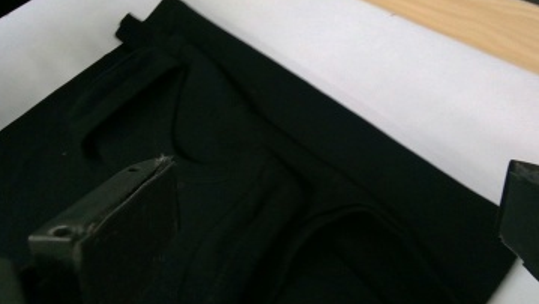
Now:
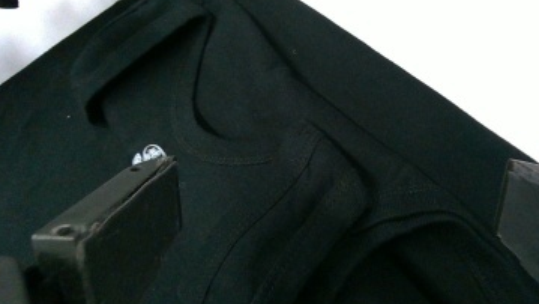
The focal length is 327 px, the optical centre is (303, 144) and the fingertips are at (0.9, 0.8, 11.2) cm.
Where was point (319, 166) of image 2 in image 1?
[267, 176]
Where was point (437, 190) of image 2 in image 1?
[357, 190]
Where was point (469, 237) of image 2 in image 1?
[378, 222]
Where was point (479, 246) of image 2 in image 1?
[387, 228]
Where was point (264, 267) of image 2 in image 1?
[226, 252]
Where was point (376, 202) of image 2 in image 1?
[311, 201]
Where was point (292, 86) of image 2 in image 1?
[250, 119]
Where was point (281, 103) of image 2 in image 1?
[242, 132]
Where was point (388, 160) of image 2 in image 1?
[323, 170]
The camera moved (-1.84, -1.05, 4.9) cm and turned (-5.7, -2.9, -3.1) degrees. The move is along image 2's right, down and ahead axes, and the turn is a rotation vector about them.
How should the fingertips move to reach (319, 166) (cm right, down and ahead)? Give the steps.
Same point in image 1: (267, 176)
Lens distortion: small
Without the rotation = (267, 176) rotated by (5.7, 2.9, 3.1) degrees = (283, 142)
Parallax in x = 283 - 319 = -36 px
Pixels from centre = 283 - 303 = -20 px
Depth = (focal length * move right - pixels from centre * move ahead) / parallax = (327 * (-1.84) - (-20) * 4.9) / (-36) = (-601.68 - (-98)) / (-36) = -503.68 / (-36) = 14.0 cm
Right of the camera = (x - centre x) * depth / focal length = (319 - 303) * 14.0 / 327 = 0.7 cm
Down from the camera = (y - centre y) * depth / focal length = (166 - 144) * 14.0 / 327 = 0.9 cm
Offset = (right, down, depth) - fingertips = (0.7, 0.9, 14.0) - (0.9, 0.8, 11.2) = (-0.2, 0.1, 2.8) cm
Between the fingers? no
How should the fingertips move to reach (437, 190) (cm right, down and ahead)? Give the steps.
Same point in image 1: (357, 190)
Lens distortion: small
Without the rotation = (357, 190) rotated by (5.7, 2.9, 3.1) degrees = (372, 161)
Parallax in x = 372 - 437 = -65 px
Pixels from centre = 372 - 303 = 69 px
Depth = (focal length * move right - pixels from centre * move ahead) / parallax = (327 * (-1.84) - 69 * 4.9) / (-65) = (-601.68 - 338.1) / (-65) = -939.78 / (-65) = 14.5 cm
Right of the camera = (x - centre x) * depth / focal length = (437 - 303) * 14.5 / 327 = 5.9 cm
Down from the camera = (y - centre y) * depth / focal length = (190 - 144) * 14.5 / 327 = 2.0 cm
Offset = (right, down, depth) - fingertips = (5.9, 2.0, 14.5) - (0.9, 0.8, 11.2) = (5.0, 1.2, 3.3) cm
Between the fingers? no
